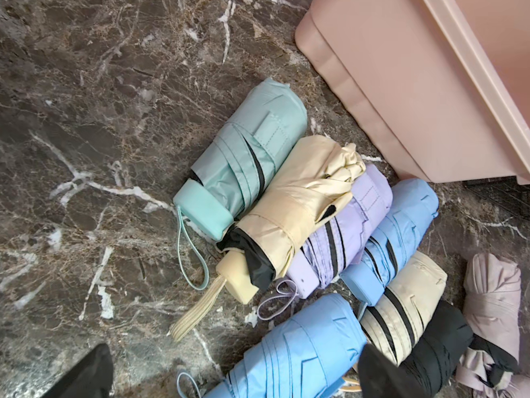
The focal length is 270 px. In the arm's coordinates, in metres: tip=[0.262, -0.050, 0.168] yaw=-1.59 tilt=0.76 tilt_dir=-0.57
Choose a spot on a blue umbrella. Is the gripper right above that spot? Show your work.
Blue umbrella: at (292, 361)
Where the gripper would land: (153, 293)
Offset right in the picture ~ 0.116 m
Offset up in the picture ~ -0.058 m
Picture right, in the arm's axes = (cos(yaw), sin(yaw)) = (cos(-1.59), sin(-1.59)) = (-0.019, -1.000)
Picture up, in the arm's axes = (-sin(yaw), cos(yaw)) = (1.000, -0.019)
Move = offset right * picture right + offset up * picture up = 0.116 * (-0.019, -1.000) + (-0.058) * (1.000, -0.019) = (-0.060, -0.115) m
New position = tip + move = (0.262, -0.050) + (-0.060, -0.115) = (0.202, -0.165) m
Length of the move = sqrt((-0.060)**2 + (-0.115)**2) = 0.130 m
Lined up (within 0.02 m)? 0.130 >= 0.02, so no
